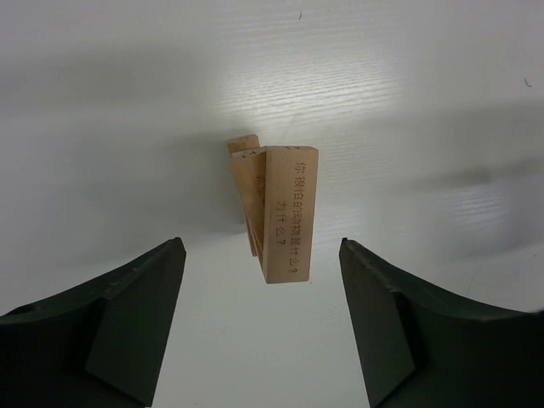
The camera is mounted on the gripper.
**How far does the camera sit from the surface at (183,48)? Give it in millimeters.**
242 mm

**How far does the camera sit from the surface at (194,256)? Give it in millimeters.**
294 mm

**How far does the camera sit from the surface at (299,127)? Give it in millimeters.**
277 mm

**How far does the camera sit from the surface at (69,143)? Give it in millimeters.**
247 mm

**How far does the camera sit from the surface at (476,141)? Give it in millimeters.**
312 mm

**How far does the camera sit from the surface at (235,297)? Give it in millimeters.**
314 mm

